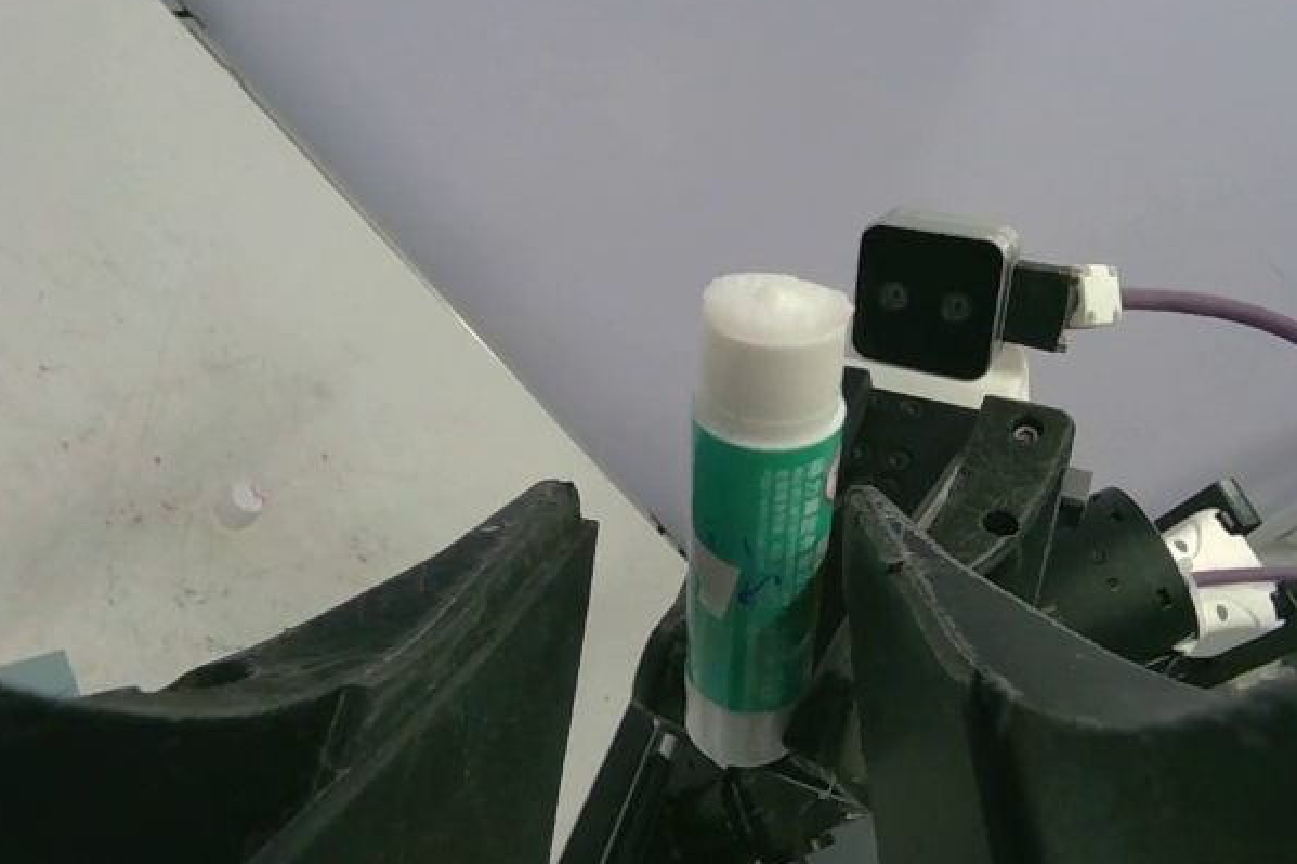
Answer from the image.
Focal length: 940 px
* **depth of the glue stick:** 4 inches
